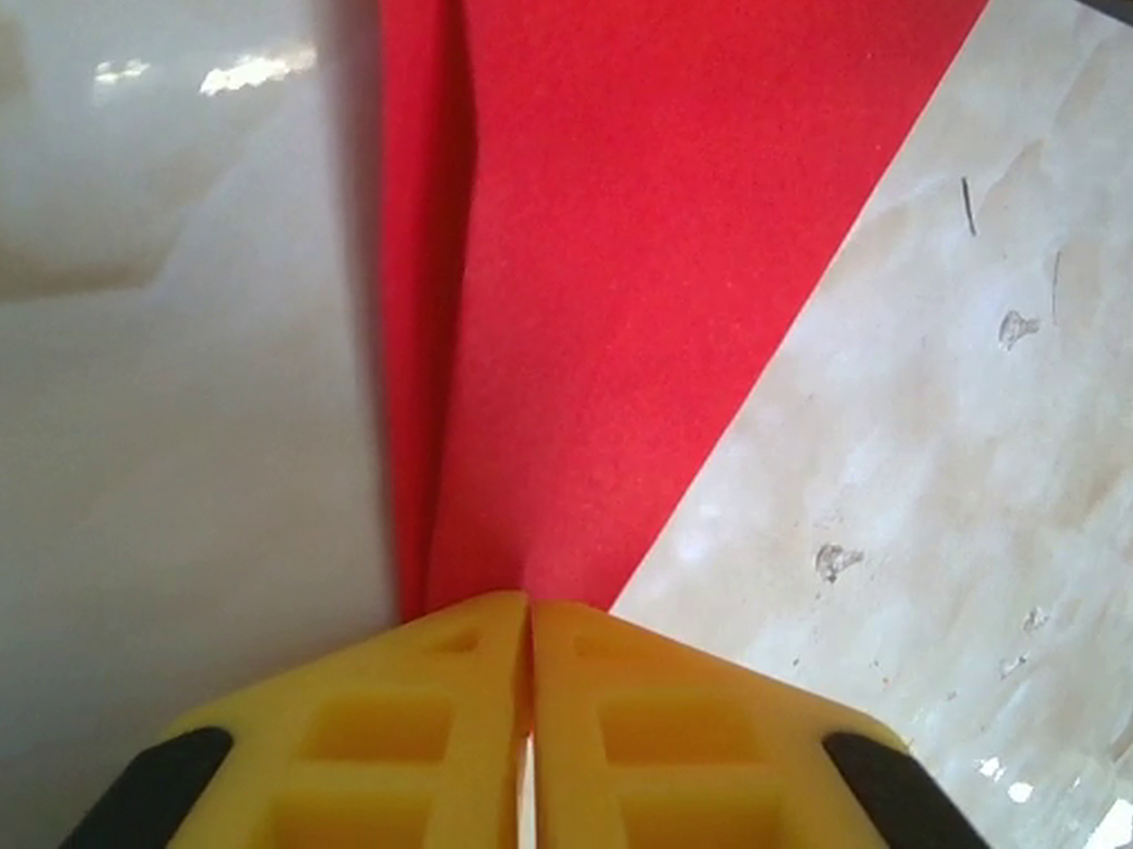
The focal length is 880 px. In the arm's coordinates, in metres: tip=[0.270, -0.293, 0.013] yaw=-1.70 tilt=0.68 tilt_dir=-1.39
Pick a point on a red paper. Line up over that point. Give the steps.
Red paper: at (427, 155)
Spot straight below the gripper: (516, 632)
Gap right in the image ≈ -0.010 m
Gap up in the image ≈ 0.051 m
Image right, in the arm's axes = (cos(yaw), sin(yaw)) = (cos(-1.70), sin(-1.70)) = (-0.129, -0.992)
Image up, in the arm's axes = (-sin(yaw), cos(yaw)) = (0.992, -0.129)
Move = gap right × image right + gap up × image up = -0.010 × (-0.129, -0.992) + 0.051 × (0.992, -0.129) = (0.052, 0.003) m
Target = tip + move = (0.270, -0.293) + (0.052, 0.003) = (0.322, -0.290) m
Length of the move = √(0.052² + 0.003²) = 0.052 m
Already lined up (within 0.02 m)? 0.052 ≥ 0.02, so no
